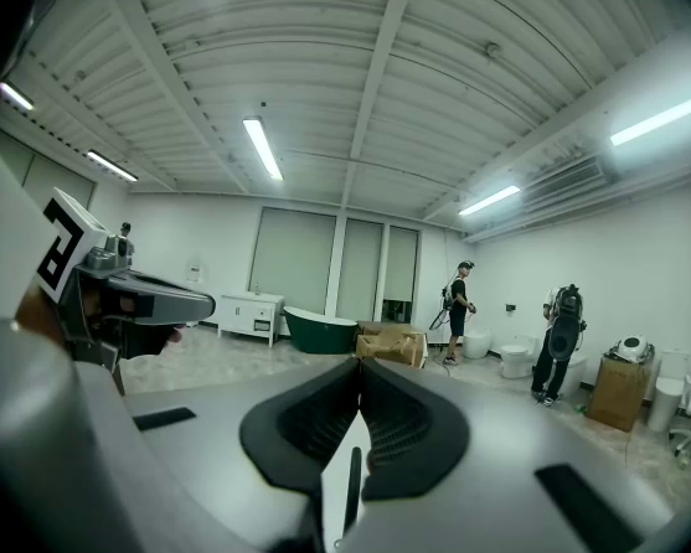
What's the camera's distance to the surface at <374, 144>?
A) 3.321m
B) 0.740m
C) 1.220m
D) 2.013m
D)
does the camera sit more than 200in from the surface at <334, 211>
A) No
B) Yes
A)
